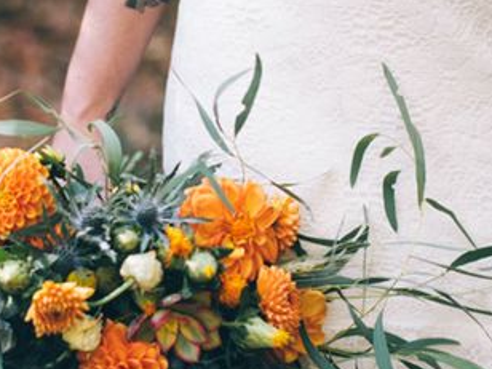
(1) Compared to 90 mm, is the orange dahlia at [240, 222] wider?
Solution: no
(2) What size is the long narrow green leaf at [411, 133] along its longest edge?
Solution: about 85 mm
(3) What's the depth of the orange dahlia at [240, 222] in this frame?
Solution: about 966 mm
(4) How far into the scene is the long narrow green leaf at [411, 133], counting from the camera?
Solution: about 954 mm
